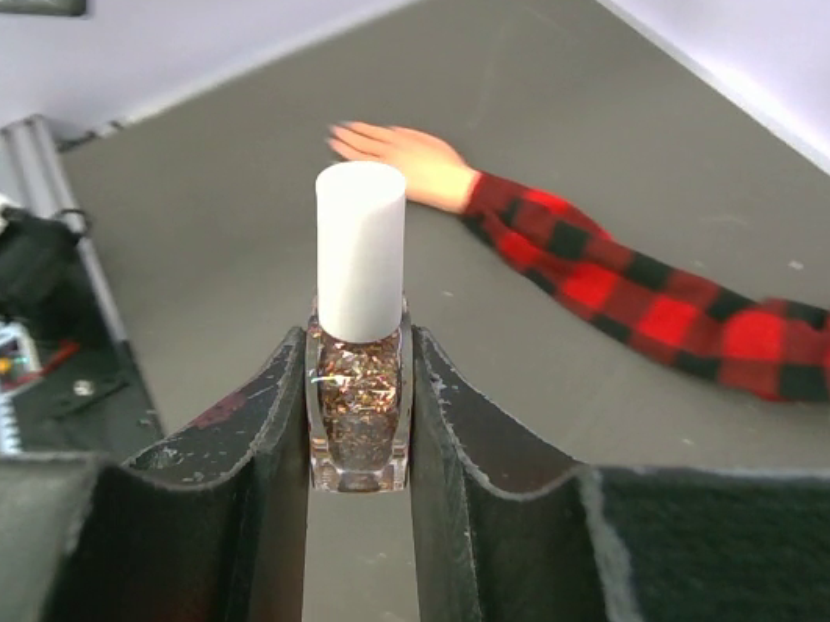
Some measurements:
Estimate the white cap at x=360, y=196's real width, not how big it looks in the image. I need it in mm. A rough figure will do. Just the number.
15
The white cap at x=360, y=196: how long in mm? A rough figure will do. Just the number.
32
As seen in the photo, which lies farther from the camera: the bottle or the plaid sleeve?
plaid sleeve
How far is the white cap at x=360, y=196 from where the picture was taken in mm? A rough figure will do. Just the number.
99
